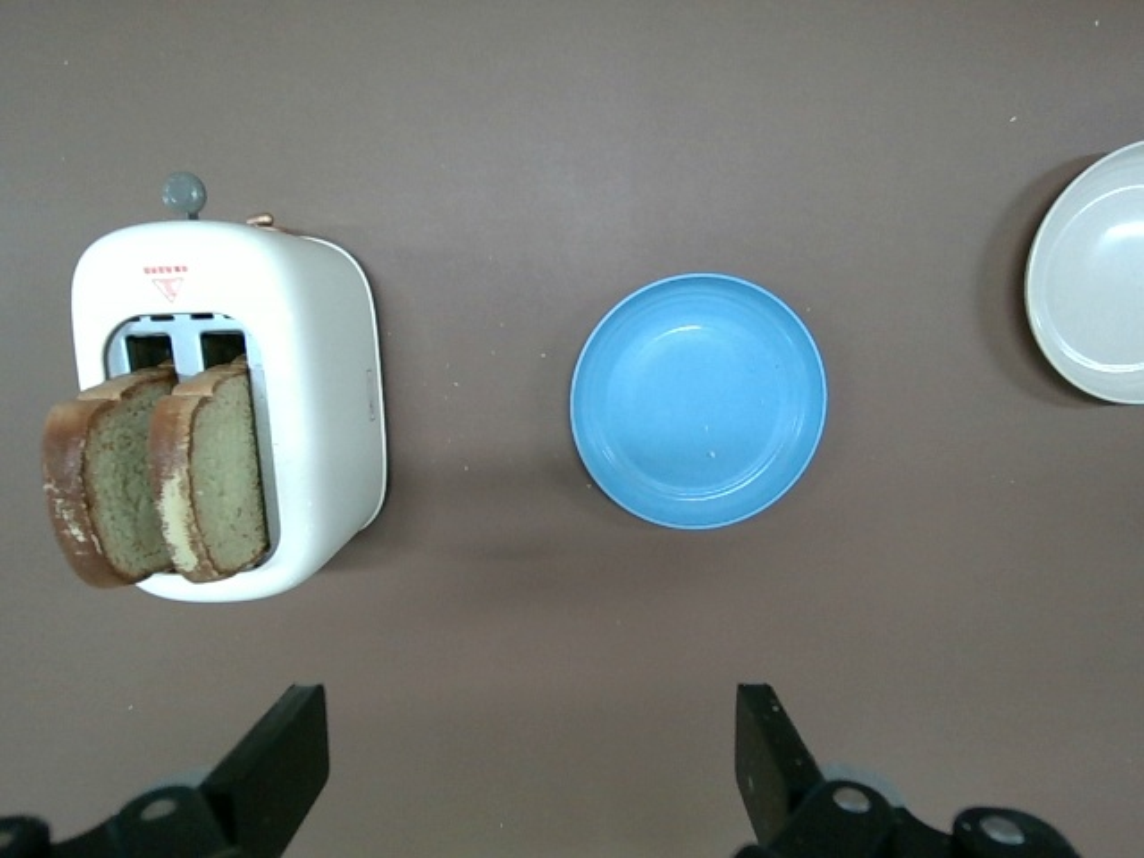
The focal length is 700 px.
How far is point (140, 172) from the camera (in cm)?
51.7
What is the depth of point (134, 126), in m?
0.511
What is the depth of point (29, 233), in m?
0.524
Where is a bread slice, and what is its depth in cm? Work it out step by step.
Pixel: (97, 481)
Edges: (102, 587), (110, 379)
Apparent size = √((110 − 102)² + (587 − 379)²) = 208 px
Actual size ≈ 10.5 cm
Distance = focal length × actual size / apparent size = 700 × 10.5 / 208 = 35.3 cm
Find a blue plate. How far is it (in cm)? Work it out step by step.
Pixel: (701, 376)
Edges: (698, 274), (698, 528)
Apparent size = 528 − 274 = 254 px
Actual size ≈ 19.8 cm
Distance = focal length × actual size / apparent size = 700 × 19.8 / 254 = 54.6 cm
